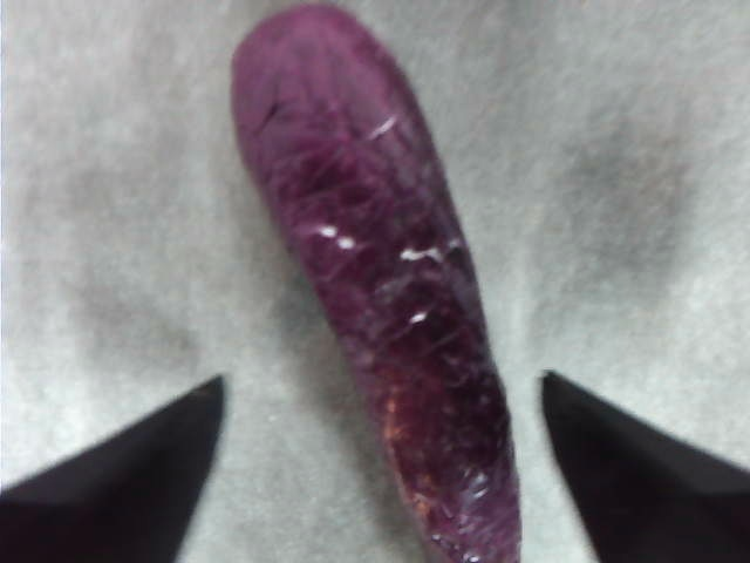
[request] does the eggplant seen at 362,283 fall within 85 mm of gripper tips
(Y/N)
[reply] Y.
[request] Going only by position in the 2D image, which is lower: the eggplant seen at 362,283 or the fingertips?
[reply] The fingertips.
